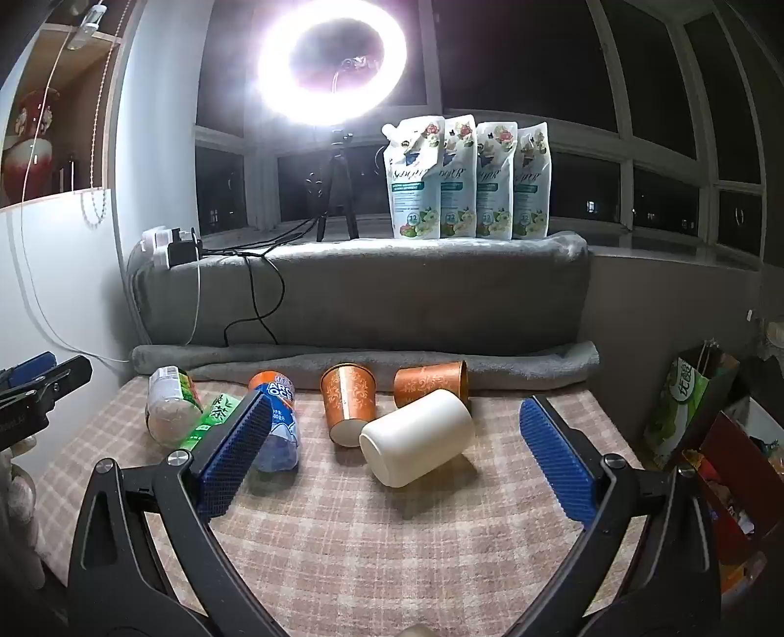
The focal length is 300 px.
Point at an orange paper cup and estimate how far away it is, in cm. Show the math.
Location: (347, 383)
Edge pixels: (324, 405), (375, 405)
Size in pixels = 375 - 324 = 51 px
True size ~ 5.7 cm
Depth = focal length * true size / size in pixels = 300 * 5.7 / 51 = 33.5 cm
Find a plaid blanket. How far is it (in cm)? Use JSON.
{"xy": [336, 551], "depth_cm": 18.8}
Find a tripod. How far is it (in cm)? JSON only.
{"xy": [319, 184], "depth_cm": 44.6}
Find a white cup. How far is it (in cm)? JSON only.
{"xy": [415, 439], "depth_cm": 24.6}
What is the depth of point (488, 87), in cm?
90.9
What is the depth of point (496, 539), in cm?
18.9
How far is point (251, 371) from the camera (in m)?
0.42
